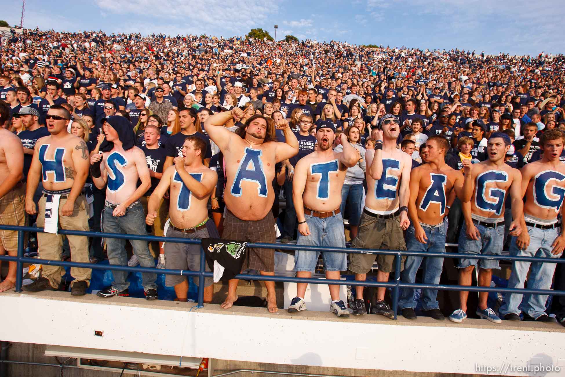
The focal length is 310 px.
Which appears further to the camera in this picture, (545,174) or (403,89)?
(403,89)

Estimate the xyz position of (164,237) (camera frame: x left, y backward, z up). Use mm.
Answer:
(1363, -3574, -570)

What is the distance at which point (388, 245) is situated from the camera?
12.6 ft

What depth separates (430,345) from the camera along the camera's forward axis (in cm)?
360

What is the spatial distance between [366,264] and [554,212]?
7.62 ft

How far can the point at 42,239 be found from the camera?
13.1 feet

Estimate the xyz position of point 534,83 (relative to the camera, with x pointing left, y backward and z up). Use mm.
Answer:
(-12959, -15945, 5409)

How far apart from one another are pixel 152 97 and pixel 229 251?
7479 mm

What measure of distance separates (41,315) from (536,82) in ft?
71.9

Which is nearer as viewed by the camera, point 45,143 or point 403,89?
point 45,143

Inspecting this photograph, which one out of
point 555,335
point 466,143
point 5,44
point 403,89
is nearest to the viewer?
point 555,335

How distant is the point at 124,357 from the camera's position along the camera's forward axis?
406cm

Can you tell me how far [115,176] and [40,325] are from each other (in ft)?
6.66

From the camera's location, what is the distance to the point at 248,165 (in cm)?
366

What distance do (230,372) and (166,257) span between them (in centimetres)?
229

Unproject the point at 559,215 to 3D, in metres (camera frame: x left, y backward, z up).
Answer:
(-3.59, -4.01, -0.35)

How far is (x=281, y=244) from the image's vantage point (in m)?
3.34

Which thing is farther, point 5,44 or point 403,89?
point 5,44

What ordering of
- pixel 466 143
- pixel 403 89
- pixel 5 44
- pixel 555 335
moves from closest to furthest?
pixel 555 335, pixel 466 143, pixel 403 89, pixel 5 44

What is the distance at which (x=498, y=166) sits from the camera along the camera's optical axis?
3.85 m

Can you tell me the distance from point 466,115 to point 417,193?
6545 mm

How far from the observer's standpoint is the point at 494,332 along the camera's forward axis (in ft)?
11.8

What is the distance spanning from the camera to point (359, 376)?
468 centimetres
